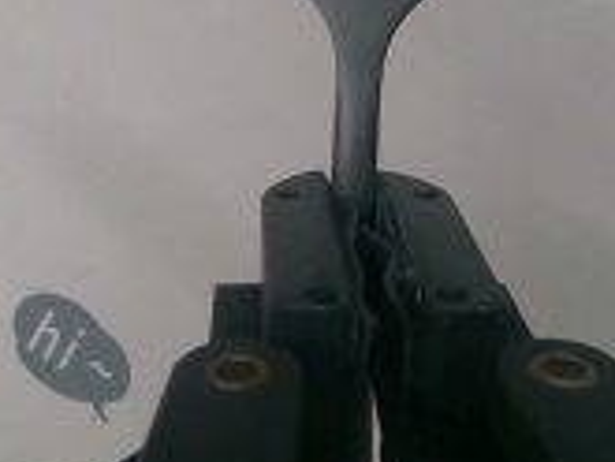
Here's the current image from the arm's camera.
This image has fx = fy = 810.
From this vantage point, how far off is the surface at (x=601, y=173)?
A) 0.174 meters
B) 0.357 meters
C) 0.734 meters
A) 0.174 meters
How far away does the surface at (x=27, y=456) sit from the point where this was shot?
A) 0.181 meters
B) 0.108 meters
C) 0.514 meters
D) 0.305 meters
A) 0.181 meters
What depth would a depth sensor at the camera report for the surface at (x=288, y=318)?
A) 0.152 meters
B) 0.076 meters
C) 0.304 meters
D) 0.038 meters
B) 0.076 meters
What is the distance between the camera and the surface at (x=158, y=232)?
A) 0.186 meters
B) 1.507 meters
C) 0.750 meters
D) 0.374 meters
A) 0.186 meters
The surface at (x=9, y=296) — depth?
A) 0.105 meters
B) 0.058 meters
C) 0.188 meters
C) 0.188 meters
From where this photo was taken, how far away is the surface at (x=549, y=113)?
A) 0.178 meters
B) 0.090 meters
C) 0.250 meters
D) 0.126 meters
A) 0.178 meters
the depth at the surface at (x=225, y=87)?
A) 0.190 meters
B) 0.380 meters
A) 0.190 meters
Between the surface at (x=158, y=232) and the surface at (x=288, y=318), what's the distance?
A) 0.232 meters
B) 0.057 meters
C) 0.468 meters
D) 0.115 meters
D) 0.115 meters
